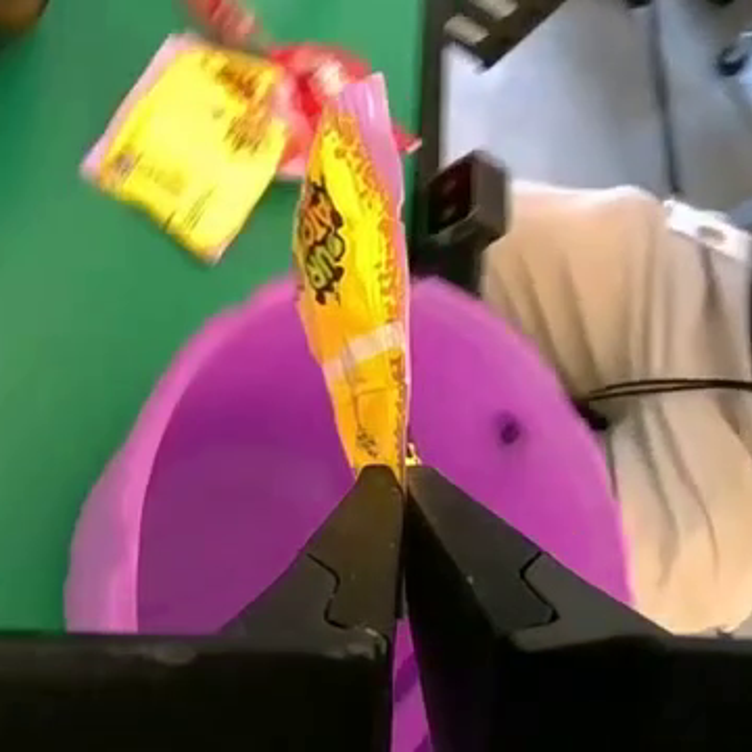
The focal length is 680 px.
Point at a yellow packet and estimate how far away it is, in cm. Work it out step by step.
Location: (186, 153)
Opposite edges: (131, 89), (268, 182)
Span in pixels = √((268 - 131)² + (182 - 89)²) = 166 px
True span ≈ 7.8 cm
Depth = focal length · true span / span in pixels = 680 · 7.8 / 166 = 32.0 cm
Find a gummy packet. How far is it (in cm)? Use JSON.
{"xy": [349, 247], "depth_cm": 10.6}
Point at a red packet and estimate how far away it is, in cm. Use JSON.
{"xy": [320, 65], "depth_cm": 37.2}
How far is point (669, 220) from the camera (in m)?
0.736
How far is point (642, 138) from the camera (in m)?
2.168
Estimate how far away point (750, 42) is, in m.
2.562
